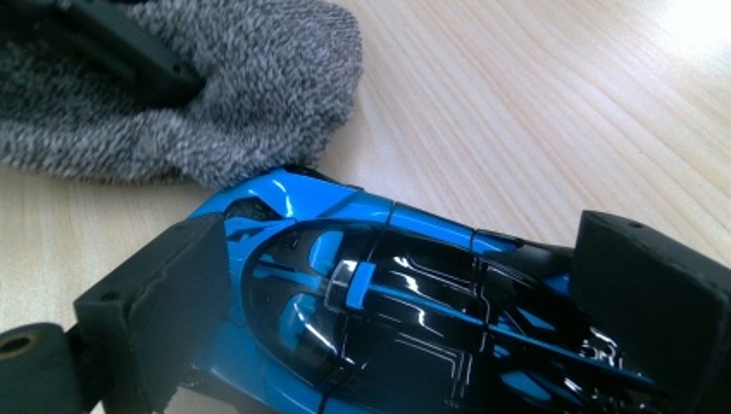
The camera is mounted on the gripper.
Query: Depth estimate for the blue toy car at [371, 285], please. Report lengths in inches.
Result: 3.4 in
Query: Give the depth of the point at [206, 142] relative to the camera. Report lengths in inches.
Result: 4.7 in
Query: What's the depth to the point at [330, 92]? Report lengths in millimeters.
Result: 121 mm
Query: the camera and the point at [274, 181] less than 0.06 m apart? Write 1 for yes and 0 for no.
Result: 0
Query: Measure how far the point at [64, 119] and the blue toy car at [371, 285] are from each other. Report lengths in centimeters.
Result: 11.5 cm
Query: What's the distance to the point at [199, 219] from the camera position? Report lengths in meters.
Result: 0.078 m
